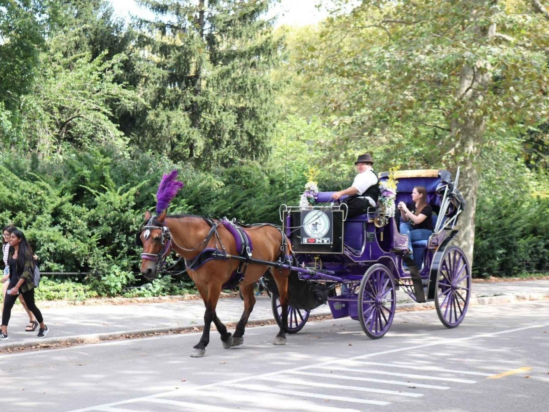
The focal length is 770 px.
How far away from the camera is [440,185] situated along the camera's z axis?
13868 millimetres

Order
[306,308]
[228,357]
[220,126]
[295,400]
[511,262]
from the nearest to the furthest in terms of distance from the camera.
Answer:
1. [295,400]
2. [228,357]
3. [306,308]
4. [511,262]
5. [220,126]

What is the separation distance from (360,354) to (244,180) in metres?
11.2

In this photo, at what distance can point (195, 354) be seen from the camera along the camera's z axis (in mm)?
10052

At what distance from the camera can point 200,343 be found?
400 inches

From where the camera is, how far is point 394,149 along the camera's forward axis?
21354 millimetres

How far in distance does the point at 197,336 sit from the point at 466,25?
11.0 meters

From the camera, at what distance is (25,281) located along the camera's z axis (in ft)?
37.8

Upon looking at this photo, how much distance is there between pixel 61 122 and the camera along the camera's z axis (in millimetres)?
34004

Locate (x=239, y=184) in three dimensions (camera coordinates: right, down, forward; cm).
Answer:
(-96, -59, 2098)

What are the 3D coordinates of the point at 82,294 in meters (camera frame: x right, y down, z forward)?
(-3.97, 1.83, 15.87)

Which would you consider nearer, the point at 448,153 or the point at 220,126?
the point at 448,153

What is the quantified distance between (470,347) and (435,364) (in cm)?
160

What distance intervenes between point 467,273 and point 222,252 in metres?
5.69

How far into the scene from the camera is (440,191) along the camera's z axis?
548 inches

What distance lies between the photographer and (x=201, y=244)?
34.1 feet

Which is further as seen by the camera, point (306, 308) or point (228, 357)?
point (306, 308)

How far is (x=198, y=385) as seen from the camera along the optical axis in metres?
8.12

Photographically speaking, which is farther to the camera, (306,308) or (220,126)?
(220,126)

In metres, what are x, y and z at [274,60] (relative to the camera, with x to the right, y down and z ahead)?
(0.02, -7.47, 39.53)

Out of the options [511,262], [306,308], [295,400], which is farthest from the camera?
[511,262]

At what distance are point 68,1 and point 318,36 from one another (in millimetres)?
19030

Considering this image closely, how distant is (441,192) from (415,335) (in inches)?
113
